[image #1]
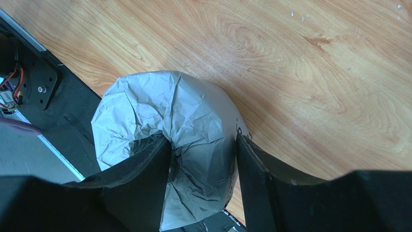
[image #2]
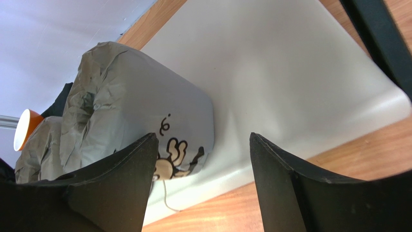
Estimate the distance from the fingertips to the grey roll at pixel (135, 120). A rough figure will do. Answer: roughly 5 cm
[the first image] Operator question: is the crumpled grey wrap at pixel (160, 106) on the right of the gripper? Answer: No.
